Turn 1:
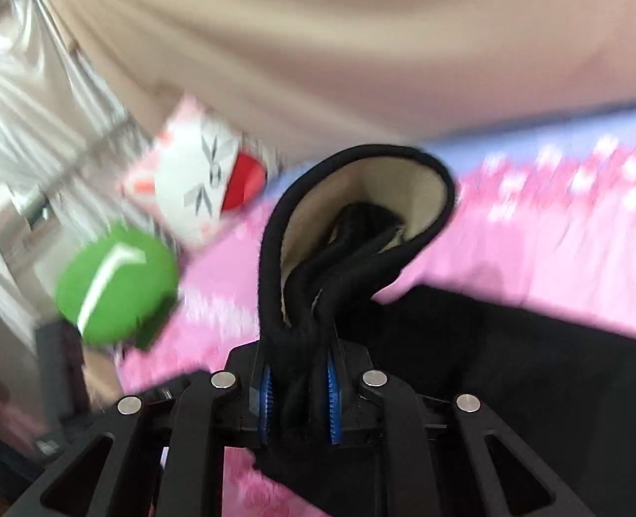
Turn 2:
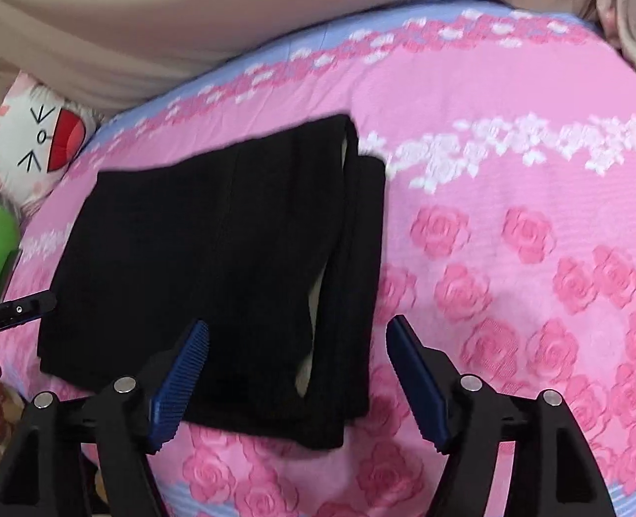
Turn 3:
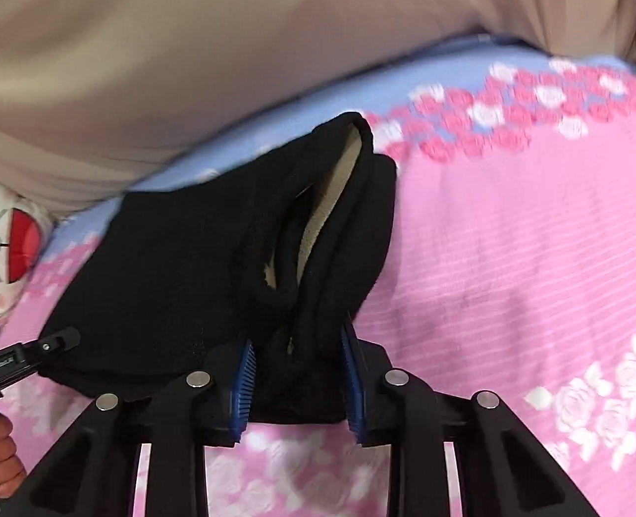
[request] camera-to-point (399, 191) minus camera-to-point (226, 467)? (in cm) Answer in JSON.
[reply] {"value_cm": 7.7}
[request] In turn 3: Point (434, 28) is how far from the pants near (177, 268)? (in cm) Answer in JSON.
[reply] {"value_cm": 37.4}
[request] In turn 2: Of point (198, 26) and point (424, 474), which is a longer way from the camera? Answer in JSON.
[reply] {"value": "point (198, 26)"}
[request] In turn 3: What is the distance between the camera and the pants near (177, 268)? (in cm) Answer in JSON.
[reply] {"value_cm": 21.7}
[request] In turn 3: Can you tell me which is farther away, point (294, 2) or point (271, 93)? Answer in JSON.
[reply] {"value": "point (271, 93)"}
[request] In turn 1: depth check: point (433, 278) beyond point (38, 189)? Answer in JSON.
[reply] {"value": false}
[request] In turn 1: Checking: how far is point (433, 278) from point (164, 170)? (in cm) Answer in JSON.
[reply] {"value_cm": 65.1}
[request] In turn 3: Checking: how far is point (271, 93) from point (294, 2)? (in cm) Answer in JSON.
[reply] {"value_cm": 13.7}
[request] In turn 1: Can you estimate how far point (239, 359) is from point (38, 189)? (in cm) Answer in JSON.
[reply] {"value_cm": 85.7}
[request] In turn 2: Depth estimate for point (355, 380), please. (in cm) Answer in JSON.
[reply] {"value_cm": 13.1}
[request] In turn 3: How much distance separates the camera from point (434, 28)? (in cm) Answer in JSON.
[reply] {"value_cm": 26.0}
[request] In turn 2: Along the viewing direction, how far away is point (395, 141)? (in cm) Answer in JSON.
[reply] {"value_cm": 21.1}
